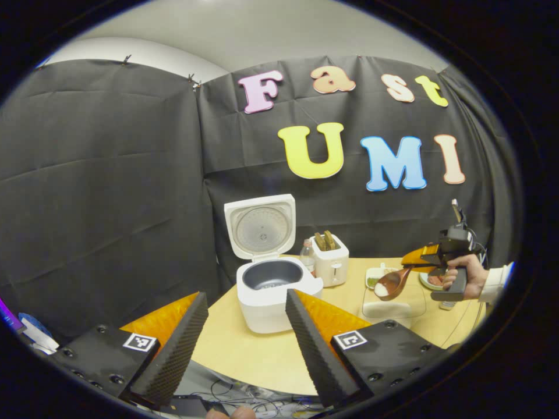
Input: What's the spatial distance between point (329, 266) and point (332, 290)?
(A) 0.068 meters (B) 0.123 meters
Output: B
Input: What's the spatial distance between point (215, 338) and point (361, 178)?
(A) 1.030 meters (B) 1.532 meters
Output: A
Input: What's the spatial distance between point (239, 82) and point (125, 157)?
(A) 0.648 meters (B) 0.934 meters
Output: B
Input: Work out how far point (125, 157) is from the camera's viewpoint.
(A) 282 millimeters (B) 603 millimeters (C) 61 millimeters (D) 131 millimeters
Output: B
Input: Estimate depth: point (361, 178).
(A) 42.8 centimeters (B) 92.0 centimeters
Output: B
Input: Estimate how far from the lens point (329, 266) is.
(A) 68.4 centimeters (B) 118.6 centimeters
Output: A
